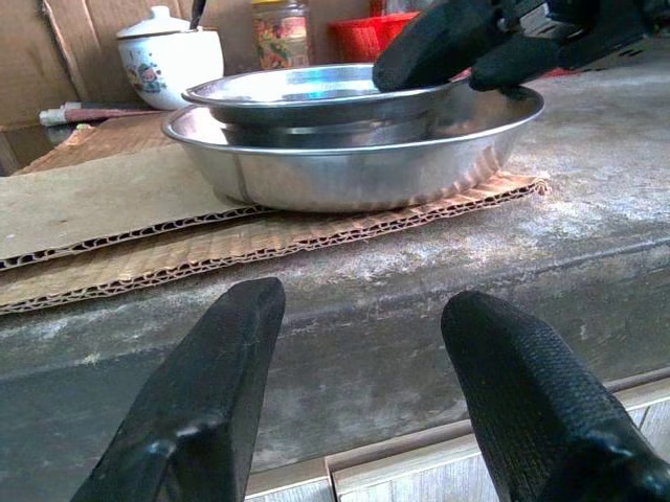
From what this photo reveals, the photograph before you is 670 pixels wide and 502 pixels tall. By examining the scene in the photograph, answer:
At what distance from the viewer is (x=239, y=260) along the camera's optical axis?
16.2 centimetres

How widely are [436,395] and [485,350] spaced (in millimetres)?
98

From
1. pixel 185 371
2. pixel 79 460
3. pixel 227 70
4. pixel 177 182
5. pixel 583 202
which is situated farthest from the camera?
pixel 227 70

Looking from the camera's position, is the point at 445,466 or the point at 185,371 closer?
the point at 185,371

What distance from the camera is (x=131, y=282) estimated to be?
154mm

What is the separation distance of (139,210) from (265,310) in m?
0.143

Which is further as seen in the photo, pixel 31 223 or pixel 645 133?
pixel 645 133

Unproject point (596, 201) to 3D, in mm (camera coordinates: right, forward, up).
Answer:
(116, 190, 23)

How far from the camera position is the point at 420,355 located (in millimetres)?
160

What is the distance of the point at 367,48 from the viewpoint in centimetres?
48.1

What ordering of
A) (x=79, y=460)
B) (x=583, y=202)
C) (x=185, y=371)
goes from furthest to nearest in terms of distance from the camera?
1. (x=583, y=202)
2. (x=79, y=460)
3. (x=185, y=371)

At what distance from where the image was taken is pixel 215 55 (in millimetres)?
512

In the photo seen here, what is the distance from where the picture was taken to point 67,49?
0.553 m

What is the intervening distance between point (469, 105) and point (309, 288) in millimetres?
148

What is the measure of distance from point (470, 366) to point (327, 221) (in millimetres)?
100

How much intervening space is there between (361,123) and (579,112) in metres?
0.253

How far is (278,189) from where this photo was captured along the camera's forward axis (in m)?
0.164

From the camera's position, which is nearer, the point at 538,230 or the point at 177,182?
the point at 538,230

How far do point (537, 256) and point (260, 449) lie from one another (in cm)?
13.0

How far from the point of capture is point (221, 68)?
0.532 m

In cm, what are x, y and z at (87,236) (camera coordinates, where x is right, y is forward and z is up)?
(-10.8, 18.4, 0.6)

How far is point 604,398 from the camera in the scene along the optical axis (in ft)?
0.200

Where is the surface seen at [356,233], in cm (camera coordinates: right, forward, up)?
(0.8, 16.6, 0.7)
